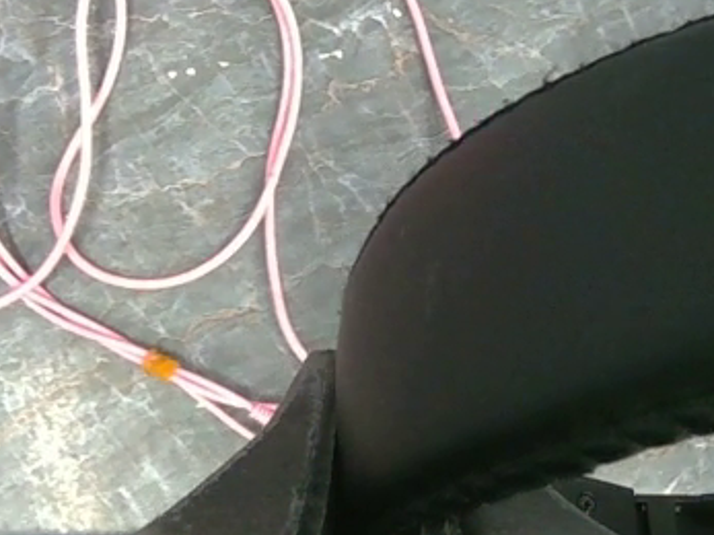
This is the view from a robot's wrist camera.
> Determine whether point (523, 334) is positioned farther from the camera than point (128, 186).
A) No
B) Yes
A
> Is point (371, 280) nearer to the point the photo was taken from than point (315, 167)?
A) No
B) Yes
B
> How far is point (212, 297) away from point (371, 280)?
A) 578 mm
B) 270 mm
C) 126 mm
D) 59 mm
B
> depth of point (245, 46)
A) 365 mm
B) 783 mm
A
> Work out how far point (130, 120) is from point (523, 334).
A) 1163 mm
B) 310 mm
C) 600 mm
B
> Find the depth of point (130, 120).
A) 686 mm
B) 356 mm
C) 1321 mm
B
